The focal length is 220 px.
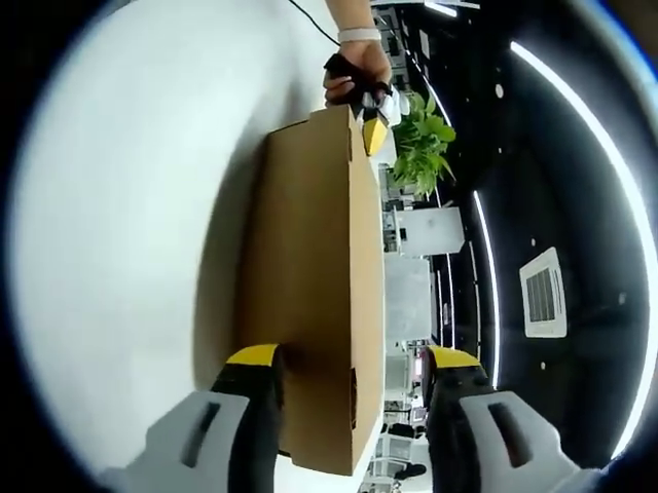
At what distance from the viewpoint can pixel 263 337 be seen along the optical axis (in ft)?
0.434

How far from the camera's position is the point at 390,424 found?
220.0 cm

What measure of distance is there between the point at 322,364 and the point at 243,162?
181mm

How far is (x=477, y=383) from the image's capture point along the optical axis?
6.5 cm

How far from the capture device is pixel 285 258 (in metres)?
0.144

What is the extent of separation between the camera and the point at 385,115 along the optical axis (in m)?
0.253

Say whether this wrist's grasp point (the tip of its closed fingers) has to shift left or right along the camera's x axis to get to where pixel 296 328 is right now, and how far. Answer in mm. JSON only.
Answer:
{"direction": "left", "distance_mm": 40}

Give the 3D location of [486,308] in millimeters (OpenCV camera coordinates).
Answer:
(2990, 1208, 3670)

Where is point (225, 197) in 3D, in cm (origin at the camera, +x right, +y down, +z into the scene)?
(-9.8, -4.4, 15.6)

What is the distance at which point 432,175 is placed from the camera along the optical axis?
66.3cm

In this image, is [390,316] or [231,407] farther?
[390,316]

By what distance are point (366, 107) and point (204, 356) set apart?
1.084ft

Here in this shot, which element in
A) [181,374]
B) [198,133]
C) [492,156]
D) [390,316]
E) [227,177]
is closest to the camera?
[181,374]

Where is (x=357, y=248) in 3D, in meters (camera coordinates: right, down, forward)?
(0.009, -0.002, 0.144)

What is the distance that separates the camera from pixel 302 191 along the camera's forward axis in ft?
0.511

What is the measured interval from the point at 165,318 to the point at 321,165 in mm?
156

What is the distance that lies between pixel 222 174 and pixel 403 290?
1.096m

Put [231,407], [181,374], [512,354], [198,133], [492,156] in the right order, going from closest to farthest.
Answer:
[231,407] < [181,374] < [198,133] < [512,354] < [492,156]

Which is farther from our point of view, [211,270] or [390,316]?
[390,316]

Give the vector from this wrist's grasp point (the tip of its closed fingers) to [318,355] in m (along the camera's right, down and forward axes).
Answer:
(-0.026, 0.005, -0.015)

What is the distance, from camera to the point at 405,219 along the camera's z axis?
476.8 centimetres

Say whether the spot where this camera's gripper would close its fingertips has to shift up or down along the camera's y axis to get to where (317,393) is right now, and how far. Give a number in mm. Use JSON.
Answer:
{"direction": "down", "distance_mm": 27}

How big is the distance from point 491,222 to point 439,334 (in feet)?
10.630

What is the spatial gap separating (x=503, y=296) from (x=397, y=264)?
3020 millimetres

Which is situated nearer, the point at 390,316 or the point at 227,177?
the point at 227,177

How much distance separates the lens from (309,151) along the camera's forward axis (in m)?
0.166

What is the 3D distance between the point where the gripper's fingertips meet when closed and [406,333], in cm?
105.7
